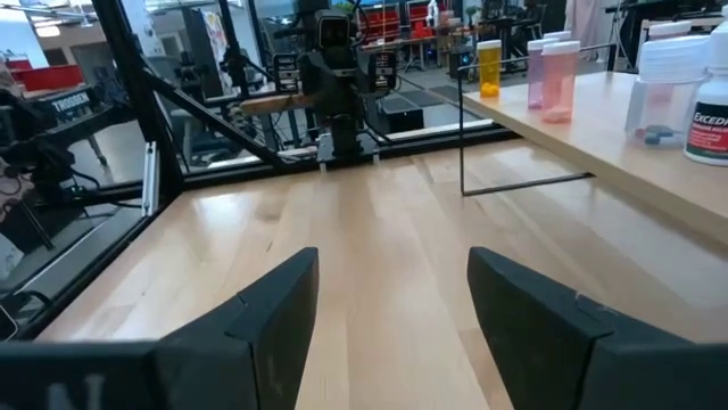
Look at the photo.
What's the camera depth reading for pixel (565, 49) in cm?

28.5 centimetres

How far apart are pixel (308, 219) and pixel (487, 82) in real space, point to point in cm?

30.3 centimetres

Identify whichever of pixel (441, 144) and pixel (478, 343) lies farther from the camera.

pixel (441, 144)

Tell me how far into the scene pixel (487, 82) sits, measured from the camera. Report lengths in cm.

44.0 centimetres

